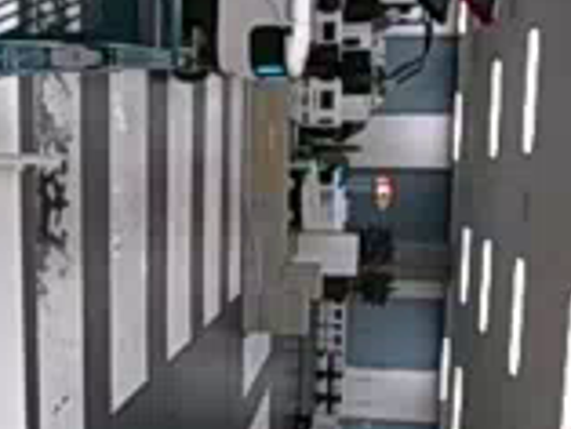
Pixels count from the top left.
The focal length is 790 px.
Q: Give me the direct distance from the spot at (x=212, y=16) to the spot at (x=307, y=270). (Unit: feet)
A: Roughly 15.8 feet
Q: Where along the depth axis is the spot at (x=81, y=216), counting from the camera, in feet?
A: Roughly 9.4 feet
Q: How far away does the spot at (x=212, y=16) sit from the point where this was shot, in feet?
A: Roughly 12.3 feet
Q: Please tell me whether the spot at (x=85, y=394) or the spot at (x=307, y=270) is farther from the camera.
A: The spot at (x=307, y=270)
Q: How far away from the viewer does the spot at (x=158, y=9) sit, in feet?
A: Roughly 1.6 feet
Q: Depth reading at the spot at (x=110, y=147), in feet?
A: Roughly 10.5 feet
Q: How far off is the spot at (x=38, y=325) from whoever took this picture, in feet?
A: Roughly 8.1 feet
Q: Using depth, how far is the spot at (x=85, y=394) from the spot at (x=158, y=9), in feet?
A: Roughly 8.7 feet
